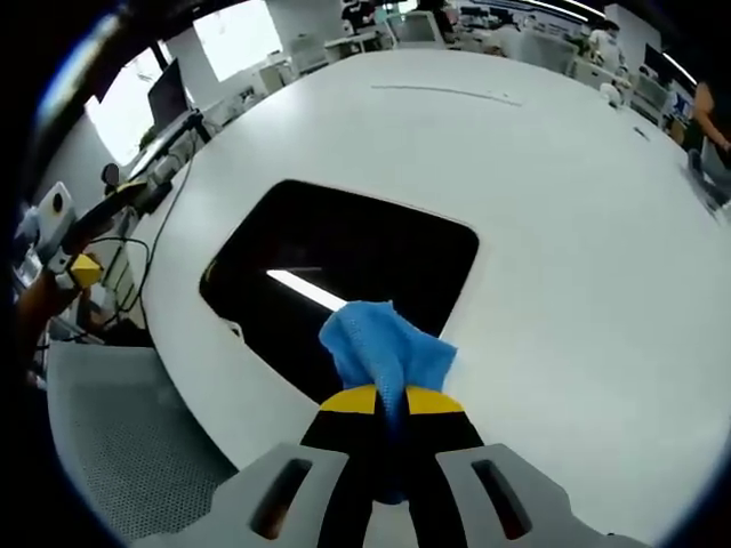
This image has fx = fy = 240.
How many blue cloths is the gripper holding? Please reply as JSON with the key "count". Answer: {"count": 1}
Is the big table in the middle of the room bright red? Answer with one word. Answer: No
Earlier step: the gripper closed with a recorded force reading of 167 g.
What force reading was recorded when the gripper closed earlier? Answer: It was 167 g.
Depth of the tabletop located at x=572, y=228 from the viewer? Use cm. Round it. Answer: approx. 16 centimetres
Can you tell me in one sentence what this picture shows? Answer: A gripper with yellow-marked fingers holds a blue cloth over a shiny black panel on a white table in an office-like room.
